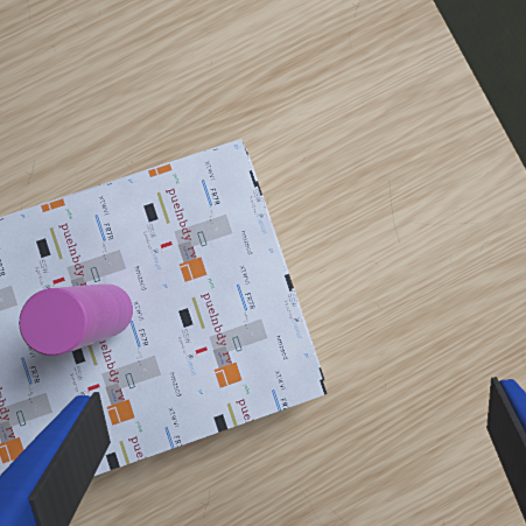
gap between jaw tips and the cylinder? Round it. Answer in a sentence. The cylinder is located 12 cm from the end effector's fingertips.
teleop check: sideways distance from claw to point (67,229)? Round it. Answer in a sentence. The left/right gap between the gripper fingers and point (67,229) measures 12 cm left.
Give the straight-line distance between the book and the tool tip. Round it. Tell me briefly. Straight-line range from the fingertips to the book: 15 cm.
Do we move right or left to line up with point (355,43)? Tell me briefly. Measured against the claw, point (355,43) lies right.
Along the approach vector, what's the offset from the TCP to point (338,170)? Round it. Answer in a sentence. Along the gripper's pointing direction, point (338,170) lies ahead of the fingertips by 19 cm.
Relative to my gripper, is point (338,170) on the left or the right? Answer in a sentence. With the gripper as reference, point (338,170) sits to the right.
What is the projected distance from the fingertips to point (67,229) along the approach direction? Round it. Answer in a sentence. To be level with point (67,229), the gripper must still advance 14 cm.
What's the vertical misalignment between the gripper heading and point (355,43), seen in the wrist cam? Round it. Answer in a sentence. In tool coordinates, the vertical delta from the gripper's pointing axis to point (355,43) is 8 cm up.
